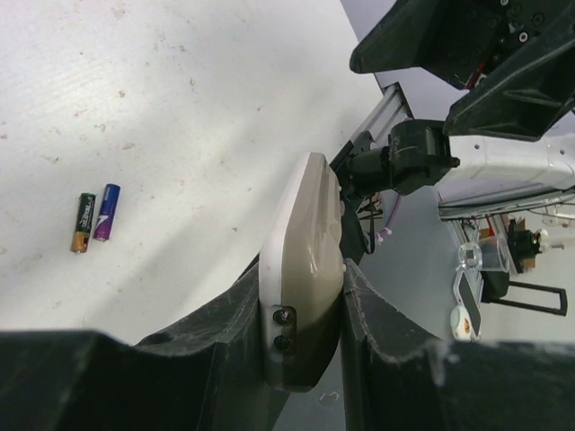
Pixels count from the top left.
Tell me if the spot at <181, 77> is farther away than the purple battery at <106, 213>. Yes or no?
Yes
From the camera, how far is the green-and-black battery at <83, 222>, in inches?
11.3 inches
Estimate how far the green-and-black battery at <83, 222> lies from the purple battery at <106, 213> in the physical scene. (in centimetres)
1.8 centimetres
